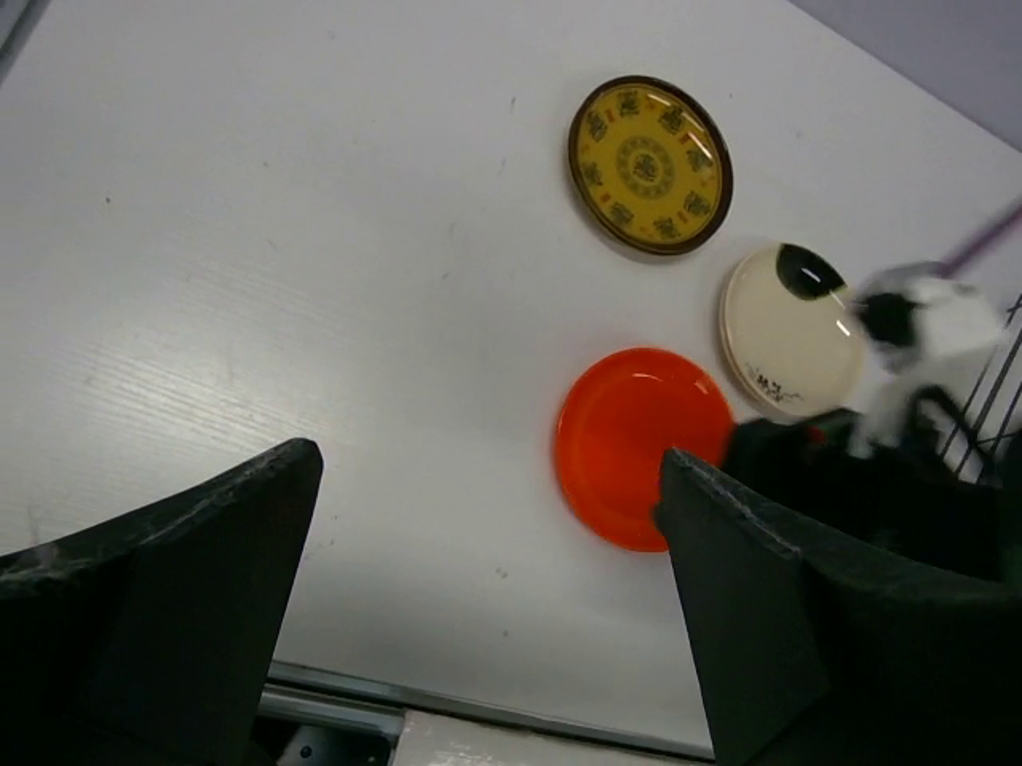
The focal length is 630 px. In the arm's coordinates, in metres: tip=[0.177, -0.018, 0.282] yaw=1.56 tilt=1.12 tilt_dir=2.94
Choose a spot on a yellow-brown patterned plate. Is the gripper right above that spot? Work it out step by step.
Yellow-brown patterned plate: at (649, 165)
Spot straight below the gripper: (347, 493)
Offset right in the picture ~ 0.226 m
Offset up in the picture ~ 0.271 m
Picture right, in the arm's axes = (cos(yaw), sin(yaw)) = (cos(1.56), sin(1.56)) = (0.011, 1.000)
Picture up, in the arm's axes = (-sin(yaw), cos(yaw)) = (-1.000, 0.011)
Move = offset right * picture right + offset up * picture up = 0.226 * (0.011, 1.000) + 0.271 * (-1.000, 0.011) = (-0.269, 0.229) m
New position = tip + move = (0.177, -0.018) + (-0.269, 0.229) = (-0.092, 0.211) m
Distance to move = sqrt((-0.269)**2 + 0.229**2) = 0.353 m
Lined up (within 0.02 m)? 0.353 >= 0.02, so no
